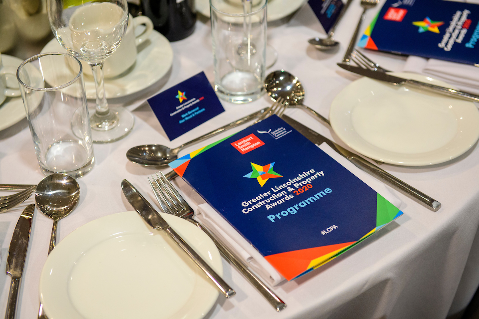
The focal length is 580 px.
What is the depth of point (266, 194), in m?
0.59
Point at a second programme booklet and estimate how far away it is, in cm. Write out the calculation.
Location: (285, 195)
Opposite edges: (191, 153), (373, 232)
Apparent size = √((373 − 191)² + (232 − 153)²) = 198 px
Actual size ≈ 20.3 cm
Distance = focal length × actual size ÷ apparent size = 580 × 20.3 ÷ 198 = 59.5 cm
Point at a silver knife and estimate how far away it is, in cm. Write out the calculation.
Location: (364, 165)
Opposite edges: (281, 117), (439, 208)
Apparent size = √((439 − 281)² + (208 − 117)²) = 182 px
Actual size ≈ 20.6 cm
Distance = focal length × actual size ÷ apparent size = 580 × 20.6 ÷ 182 = 65.6 cm
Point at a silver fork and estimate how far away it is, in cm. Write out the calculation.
Location: (187, 213)
Opposite edges: (148, 178), (284, 308)
Apparent size = √((284 − 148)² + (308 − 178)²) = 188 px
Actual size ≈ 19.6 cm
Distance = focal length × actual size ÷ apparent size = 580 × 19.6 ÷ 188 = 60.5 cm
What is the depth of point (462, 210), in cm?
61.1
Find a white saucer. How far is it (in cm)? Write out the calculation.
Location: (137, 73)
Opposite edges: (42, 52), (172, 62)
Apparent size = √((172 − 42)² + (62 − 52)²) = 130 px
Actual size ≈ 17.2 cm
Distance = focal length × actual size ÷ apparent size = 580 × 17.2 ÷ 130 = 76.7 cm
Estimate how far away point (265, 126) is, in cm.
67.0
